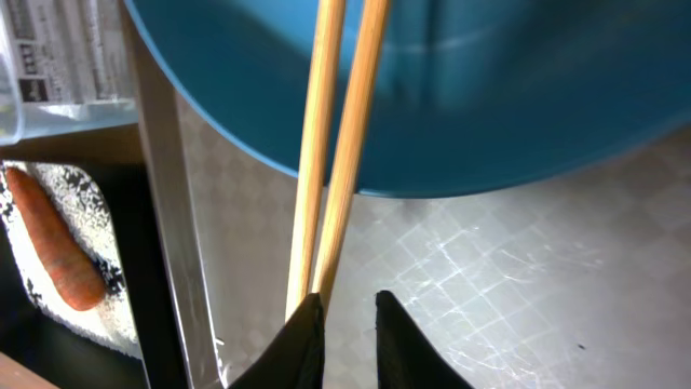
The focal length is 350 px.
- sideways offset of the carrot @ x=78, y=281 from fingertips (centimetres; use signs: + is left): +20.0
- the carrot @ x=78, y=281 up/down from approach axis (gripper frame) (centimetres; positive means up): -9.9
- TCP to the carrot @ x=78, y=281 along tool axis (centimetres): 13.8
